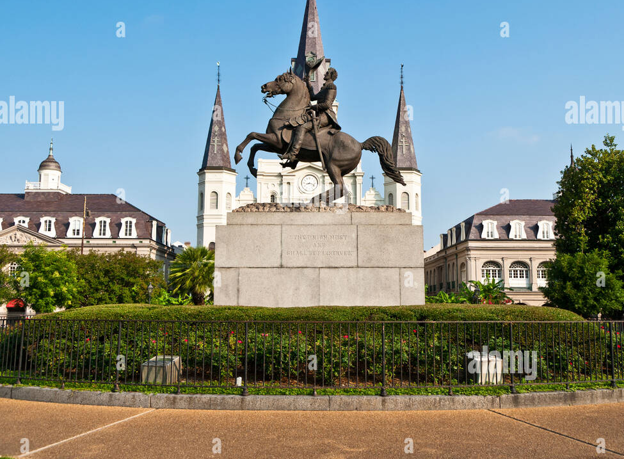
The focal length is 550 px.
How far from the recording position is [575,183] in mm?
39680

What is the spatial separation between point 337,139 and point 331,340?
6.39m

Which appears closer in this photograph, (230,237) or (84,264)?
(230,237)

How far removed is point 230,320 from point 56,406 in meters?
3.36

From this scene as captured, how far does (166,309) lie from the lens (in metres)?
12.0

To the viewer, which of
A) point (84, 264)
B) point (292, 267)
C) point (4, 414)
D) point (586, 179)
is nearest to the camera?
point (4, 414)

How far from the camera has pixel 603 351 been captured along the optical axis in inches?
443

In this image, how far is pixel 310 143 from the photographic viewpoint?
1432 cm

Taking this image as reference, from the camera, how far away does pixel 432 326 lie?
10.6m

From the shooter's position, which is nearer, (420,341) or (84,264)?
(420,341)

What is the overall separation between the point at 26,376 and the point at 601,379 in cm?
1134

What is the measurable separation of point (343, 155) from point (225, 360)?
21.0 ft

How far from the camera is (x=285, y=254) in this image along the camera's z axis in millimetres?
13427

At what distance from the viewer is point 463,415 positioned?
8663 millimetres

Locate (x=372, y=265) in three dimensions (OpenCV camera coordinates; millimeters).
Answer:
(1472, 882, 13360)

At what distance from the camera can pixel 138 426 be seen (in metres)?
7.82

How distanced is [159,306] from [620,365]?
33.0ft

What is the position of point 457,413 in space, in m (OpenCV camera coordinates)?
(2.31, 2.93, 8.77)

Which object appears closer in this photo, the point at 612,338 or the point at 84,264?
the point at 612,338

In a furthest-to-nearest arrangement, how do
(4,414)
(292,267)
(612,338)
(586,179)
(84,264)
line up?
(84,264)
(586,179)
(292,267)
(612,338)
(4,414)

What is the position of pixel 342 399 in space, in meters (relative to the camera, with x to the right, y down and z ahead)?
(0.50, 2.77, 9.04)

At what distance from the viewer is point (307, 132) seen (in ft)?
47.1

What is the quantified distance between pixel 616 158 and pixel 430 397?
3646 centimetres
